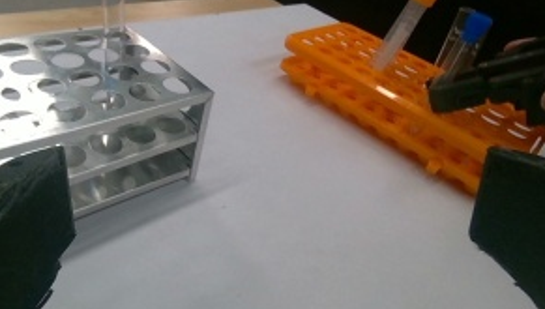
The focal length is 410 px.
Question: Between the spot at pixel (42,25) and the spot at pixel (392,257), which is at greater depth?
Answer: It's the spot at pixel (42,25).

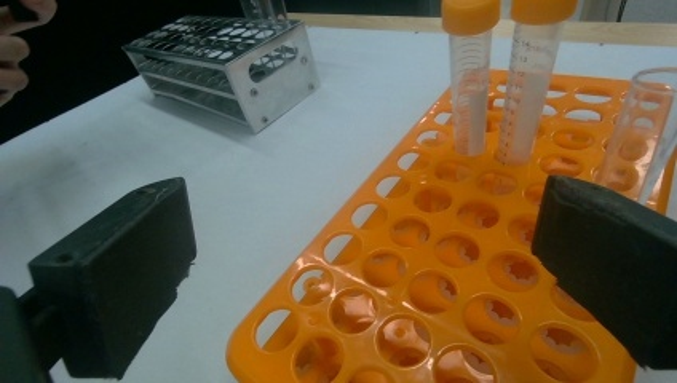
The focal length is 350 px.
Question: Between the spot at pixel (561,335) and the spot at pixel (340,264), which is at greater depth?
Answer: It's the spot at pixel (340,264).

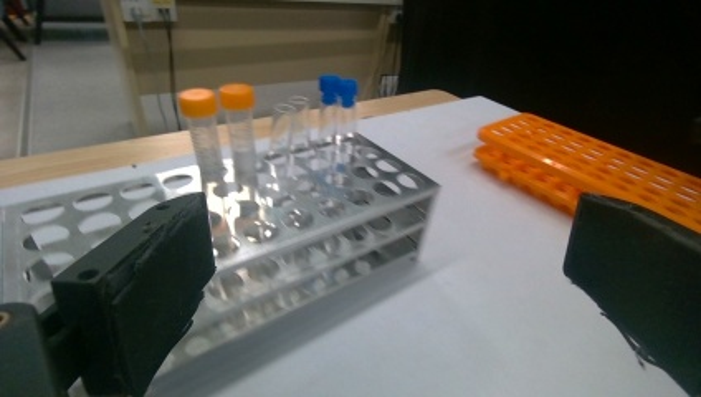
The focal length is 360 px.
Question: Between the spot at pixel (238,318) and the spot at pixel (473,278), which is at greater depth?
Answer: It's the spot at pixel (473,278).

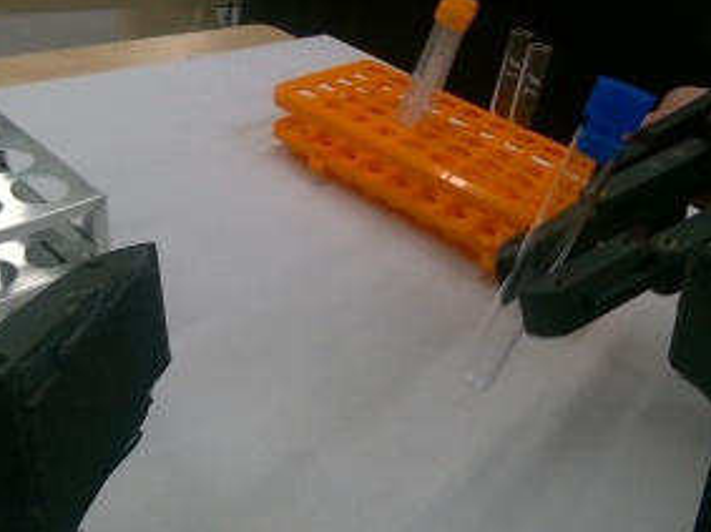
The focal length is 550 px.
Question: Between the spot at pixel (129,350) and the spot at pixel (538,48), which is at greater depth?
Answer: It's the spot at pixel (538,48).

